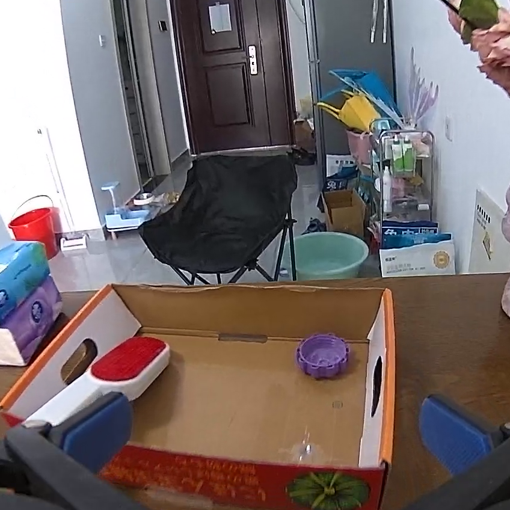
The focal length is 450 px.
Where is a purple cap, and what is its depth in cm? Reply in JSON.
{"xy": [321, 355], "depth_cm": 45.2}
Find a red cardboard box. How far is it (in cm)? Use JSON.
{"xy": [231, 426], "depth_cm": 40.2}
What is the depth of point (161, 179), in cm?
389.6
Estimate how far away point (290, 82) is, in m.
4.272
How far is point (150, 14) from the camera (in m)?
3.470
